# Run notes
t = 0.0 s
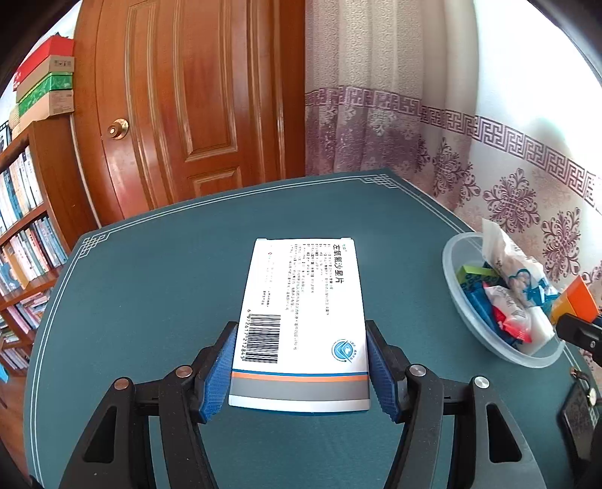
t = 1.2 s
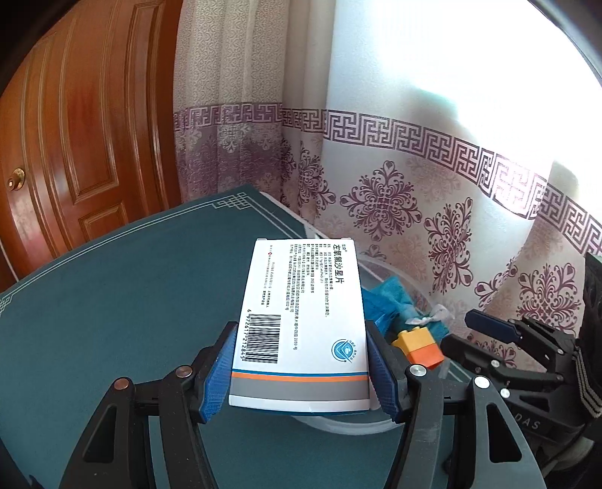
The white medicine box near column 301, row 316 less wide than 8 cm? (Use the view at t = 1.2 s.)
yes
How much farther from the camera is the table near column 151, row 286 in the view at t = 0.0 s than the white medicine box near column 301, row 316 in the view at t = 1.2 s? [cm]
13.9 cm
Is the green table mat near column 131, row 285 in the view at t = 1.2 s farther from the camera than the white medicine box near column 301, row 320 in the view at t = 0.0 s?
yes
